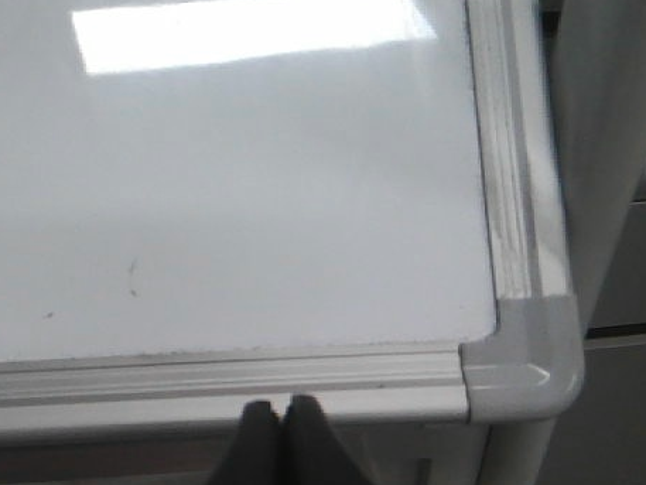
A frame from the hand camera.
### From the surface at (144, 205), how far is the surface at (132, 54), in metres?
0.044

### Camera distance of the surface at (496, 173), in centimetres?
19.4

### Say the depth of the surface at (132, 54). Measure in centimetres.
19.5

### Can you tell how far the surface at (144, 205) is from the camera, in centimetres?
18.8

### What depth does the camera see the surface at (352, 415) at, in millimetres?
174

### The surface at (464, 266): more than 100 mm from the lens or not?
yes

